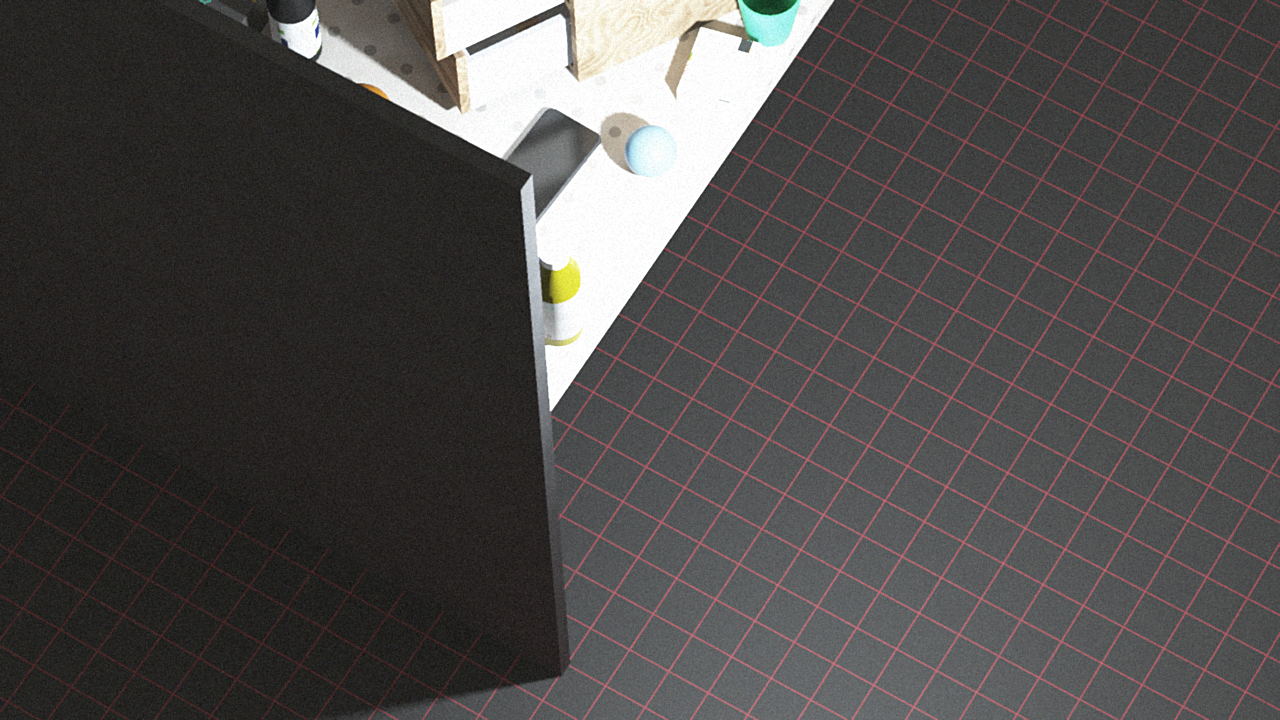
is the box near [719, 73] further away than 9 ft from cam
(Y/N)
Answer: Y
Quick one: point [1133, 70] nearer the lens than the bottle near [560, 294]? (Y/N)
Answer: N
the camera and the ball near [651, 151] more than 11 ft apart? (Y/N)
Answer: Y
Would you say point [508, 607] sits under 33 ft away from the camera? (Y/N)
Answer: Y
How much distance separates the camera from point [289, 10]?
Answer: 15.0 ft
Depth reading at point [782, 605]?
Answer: 16.6 ft
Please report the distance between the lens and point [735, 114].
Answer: 15.1 ft
